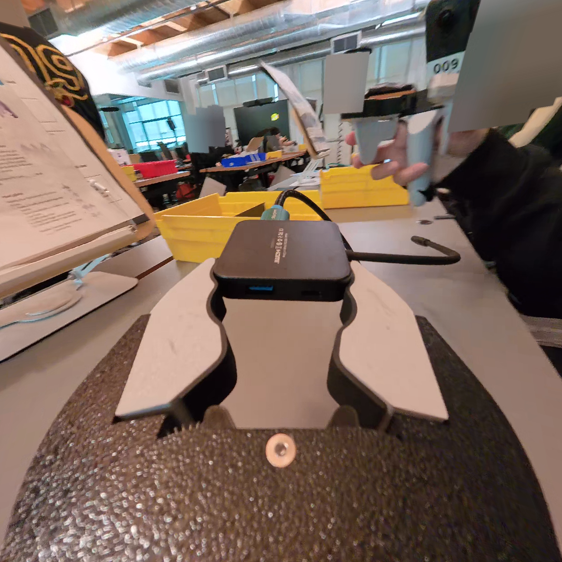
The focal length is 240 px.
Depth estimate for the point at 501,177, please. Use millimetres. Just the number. 290
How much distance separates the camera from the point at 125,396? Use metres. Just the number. 0.063
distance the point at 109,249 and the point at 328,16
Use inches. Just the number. 248.3
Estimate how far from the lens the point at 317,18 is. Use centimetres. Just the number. 444.0
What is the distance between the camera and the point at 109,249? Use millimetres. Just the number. 370
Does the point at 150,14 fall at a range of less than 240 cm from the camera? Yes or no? No
